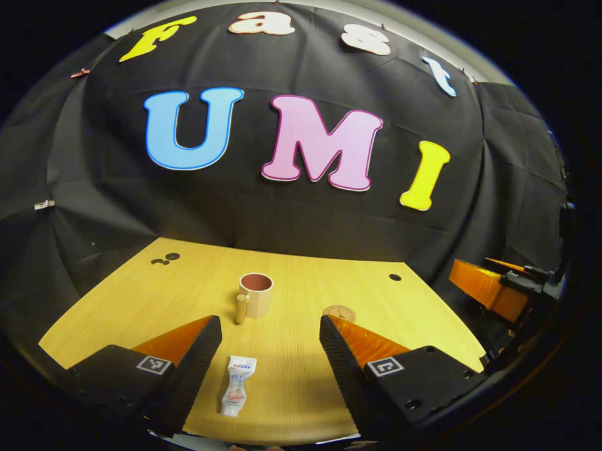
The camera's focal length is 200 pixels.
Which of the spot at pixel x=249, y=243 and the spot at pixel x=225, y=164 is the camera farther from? spot at pixel x=249, y=243
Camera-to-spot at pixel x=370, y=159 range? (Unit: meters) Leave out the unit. 0.582
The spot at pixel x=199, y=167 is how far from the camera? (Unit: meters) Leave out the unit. 0.534
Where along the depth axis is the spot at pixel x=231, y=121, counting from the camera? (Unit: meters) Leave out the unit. 0.483
